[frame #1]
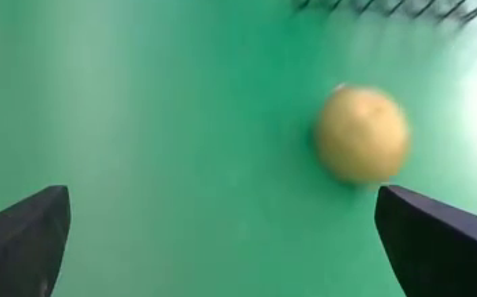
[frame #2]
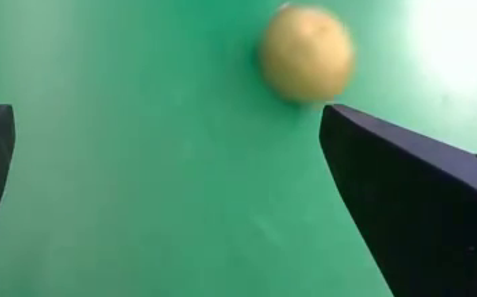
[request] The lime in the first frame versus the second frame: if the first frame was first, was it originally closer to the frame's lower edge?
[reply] Yes
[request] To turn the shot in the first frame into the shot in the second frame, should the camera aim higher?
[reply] No
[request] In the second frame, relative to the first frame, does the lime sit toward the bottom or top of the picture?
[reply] Top
